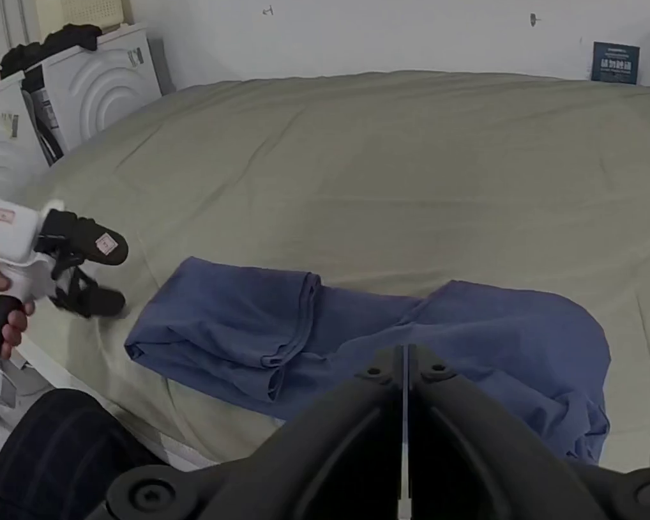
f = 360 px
Question: What depth would a depth sensor at the camera report for pixel (163, 167)? I need it in centimetres.
Answer: 75.2 centimeters or so.

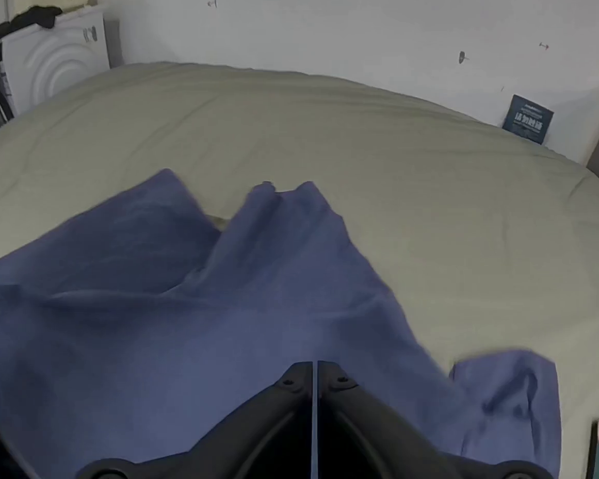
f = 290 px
Question: What depth would a depth sensor at the camera report for pixel (352, 0)? I need it in centimetres.
Answer: 76.6 centimeters or so.

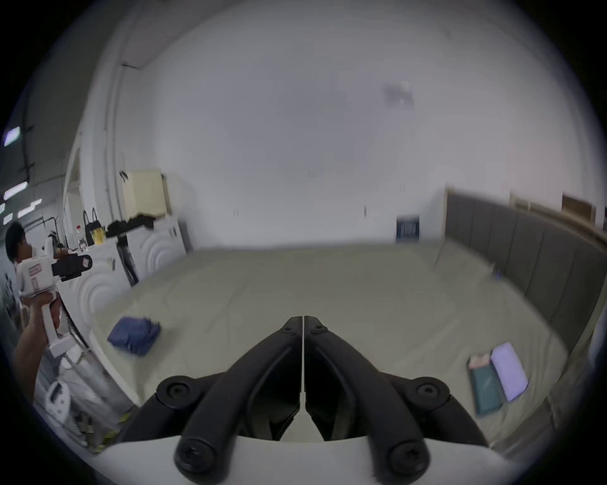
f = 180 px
Question: What depth would a depth sensor at the camera report for pixel (177, 314)? I need it in centimetres.
Answer: 57.5 centimeters or so.

